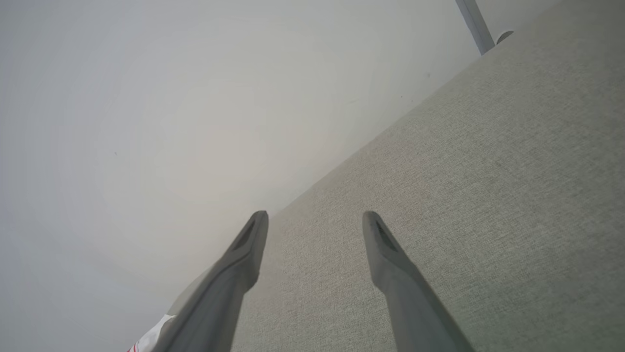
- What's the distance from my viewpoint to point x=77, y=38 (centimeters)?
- Roughly 47.0 cm.
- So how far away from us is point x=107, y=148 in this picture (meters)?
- Roughly 0.575 m.
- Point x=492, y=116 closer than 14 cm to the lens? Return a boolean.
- False
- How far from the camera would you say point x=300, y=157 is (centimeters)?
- Roughly 58.6 cm.
